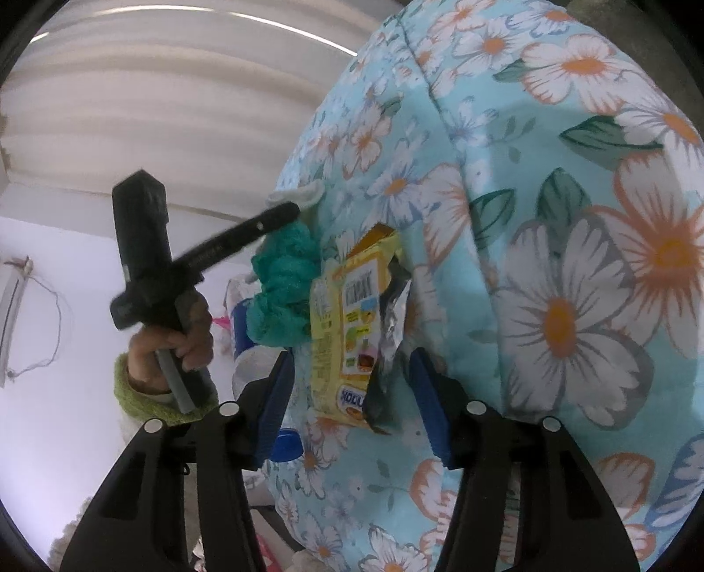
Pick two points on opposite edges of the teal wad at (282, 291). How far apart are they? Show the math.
Actual span ≈ 10.2 cm
Edges: (278, 346), (289, 223)
Span in the image = sqrt((289 - 278)^2 + (346 - 223)^2) = 123 px
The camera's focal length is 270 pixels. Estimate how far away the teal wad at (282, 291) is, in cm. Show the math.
Distance from the camera = focal length * actual span / span in the image = 270 * 10.2 / 123 = 22.4 cm
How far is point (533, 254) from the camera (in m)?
0.083
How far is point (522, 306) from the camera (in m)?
0.084
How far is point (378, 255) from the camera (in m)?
0.127
